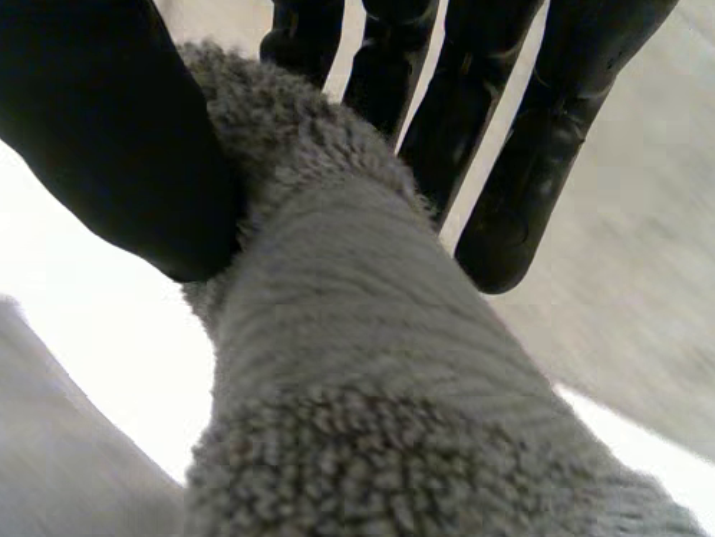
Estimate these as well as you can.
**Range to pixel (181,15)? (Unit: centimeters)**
Maybe 78.7cm.

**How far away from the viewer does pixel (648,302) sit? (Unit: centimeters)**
Close to 51.8cm.

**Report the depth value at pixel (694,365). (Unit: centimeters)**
50.2cm.

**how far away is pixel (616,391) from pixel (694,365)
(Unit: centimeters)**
It's about 6.6cm.

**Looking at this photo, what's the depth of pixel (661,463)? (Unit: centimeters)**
45.3cm.

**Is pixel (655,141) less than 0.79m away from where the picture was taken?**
yes

